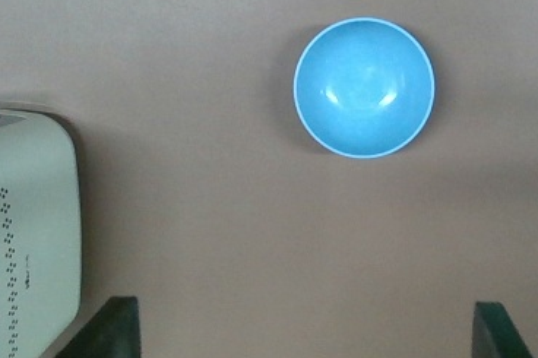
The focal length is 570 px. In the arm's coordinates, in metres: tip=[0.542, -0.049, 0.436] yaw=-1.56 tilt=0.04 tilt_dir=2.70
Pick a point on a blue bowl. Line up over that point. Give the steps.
Blue bowl: at (366, 88)
Spot straight below the gripper: (339, 130)
Gap right in the image ≈ 0.028 m
Gap up in the image ≈ 0.041 m
Image right, in the arm's axes = (cos(yaw), sin(yaw)) = (cos(-1.56), sin(-1.56)) = (0.011, -1.000)
Image up, in the arm's axes = (-sin(yaw), cos(yaw)) = (1.000, 0.011)
Move = gap right × image right + gap up × image up = 0.028 × (0.011, -1.000) + 0.041 × (1.000, 0.011) = (0.041, -0.028) m
Target = tip + move = (0.542, -0.049) + (0.041, -0.028) = (0.583, -0.077) m
Length of the move = √(0.041² + (-0.028)²) = 0.050 m
Lined up before the move (within 0.02 m)? 0.050 ≥ 0.02, so no
